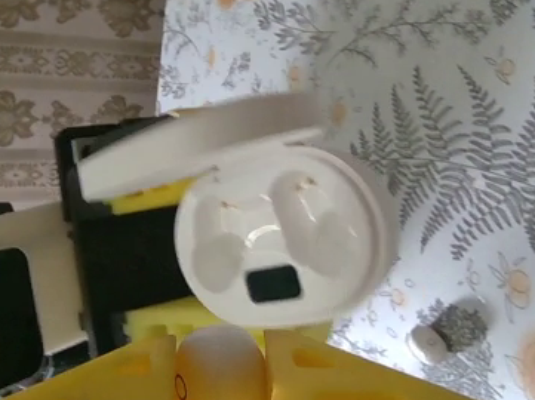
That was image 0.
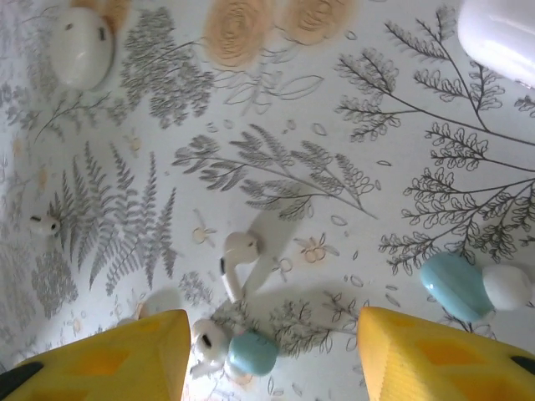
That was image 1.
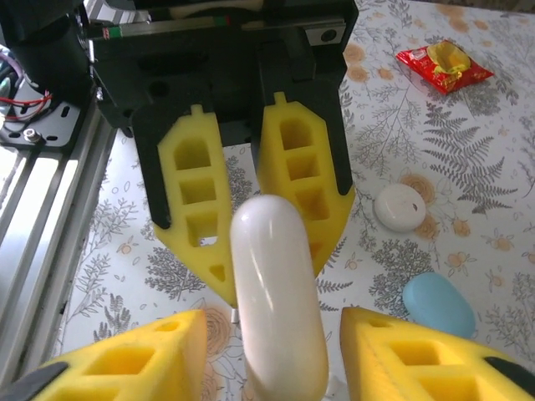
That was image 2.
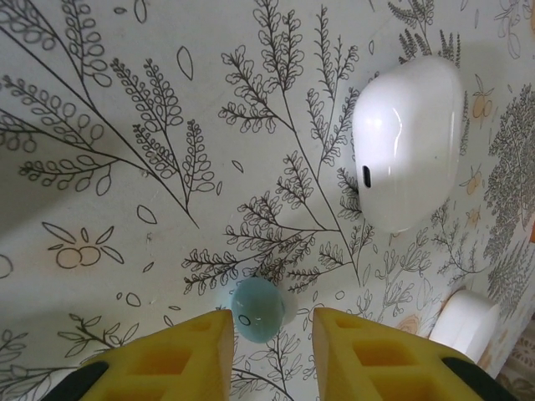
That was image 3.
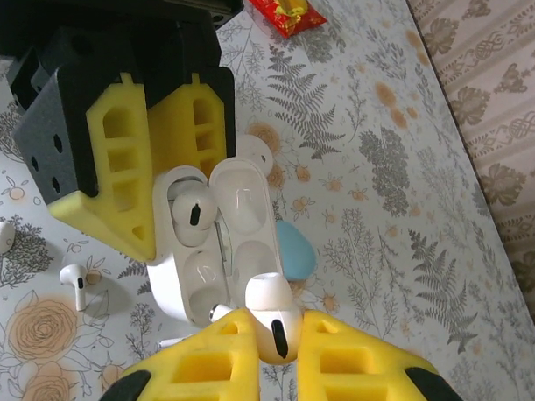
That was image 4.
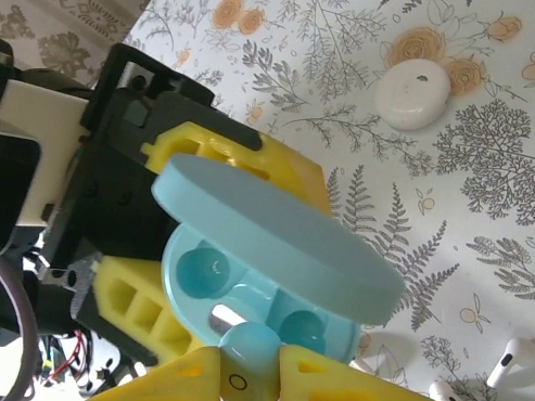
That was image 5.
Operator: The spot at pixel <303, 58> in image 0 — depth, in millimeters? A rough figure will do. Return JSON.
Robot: {"estimate_mm": 414}
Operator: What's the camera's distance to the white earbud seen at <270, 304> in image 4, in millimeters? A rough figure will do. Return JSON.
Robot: {"estimate_mm": 86}
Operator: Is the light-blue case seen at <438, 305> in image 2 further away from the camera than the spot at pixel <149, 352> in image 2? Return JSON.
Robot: {"estimate": true}
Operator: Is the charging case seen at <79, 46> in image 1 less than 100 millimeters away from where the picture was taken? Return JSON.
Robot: {"estimate": false}
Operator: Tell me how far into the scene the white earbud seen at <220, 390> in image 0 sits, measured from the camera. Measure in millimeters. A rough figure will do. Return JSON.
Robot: {"estimate_mm": 87}
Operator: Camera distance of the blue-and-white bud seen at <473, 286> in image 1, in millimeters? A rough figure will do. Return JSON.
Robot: {"estimate_mm": 99}
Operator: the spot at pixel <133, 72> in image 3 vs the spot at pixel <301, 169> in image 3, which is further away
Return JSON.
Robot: {"estimate": "spot at pixel <301, 169> in image 3"}
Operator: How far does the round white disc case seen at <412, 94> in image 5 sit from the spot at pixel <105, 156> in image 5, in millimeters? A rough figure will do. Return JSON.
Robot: {"estimate_mm": 216}
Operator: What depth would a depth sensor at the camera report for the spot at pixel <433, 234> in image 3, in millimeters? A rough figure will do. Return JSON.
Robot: {"estimate_mm": 179}
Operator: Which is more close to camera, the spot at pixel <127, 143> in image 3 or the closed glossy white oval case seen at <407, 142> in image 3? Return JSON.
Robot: {"estimate": "spot at pixel <127, 143> in image 3"}
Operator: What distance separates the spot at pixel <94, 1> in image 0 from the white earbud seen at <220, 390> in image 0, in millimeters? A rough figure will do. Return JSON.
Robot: {"estimate_mm": 663}
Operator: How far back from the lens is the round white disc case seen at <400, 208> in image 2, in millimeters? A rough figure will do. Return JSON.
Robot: {"estimate_mm": 310}
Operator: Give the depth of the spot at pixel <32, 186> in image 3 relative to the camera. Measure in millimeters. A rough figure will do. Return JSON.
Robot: {"estimate_mm": 64}
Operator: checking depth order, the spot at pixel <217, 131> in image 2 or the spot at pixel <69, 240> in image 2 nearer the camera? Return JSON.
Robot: {"estimate": "spot at pixel <217, 131> in image 2"}
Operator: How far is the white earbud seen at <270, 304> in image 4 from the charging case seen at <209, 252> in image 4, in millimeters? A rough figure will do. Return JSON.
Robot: {"estimate_mm": 47}
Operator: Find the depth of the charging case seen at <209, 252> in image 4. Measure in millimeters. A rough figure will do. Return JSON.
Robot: {"estimate_mm": 127}
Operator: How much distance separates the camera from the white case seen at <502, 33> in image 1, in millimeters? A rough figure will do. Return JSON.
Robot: {"estimate_mm": 83}
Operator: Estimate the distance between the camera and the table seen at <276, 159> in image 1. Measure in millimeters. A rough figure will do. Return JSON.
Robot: {"estimate_mm": 142}
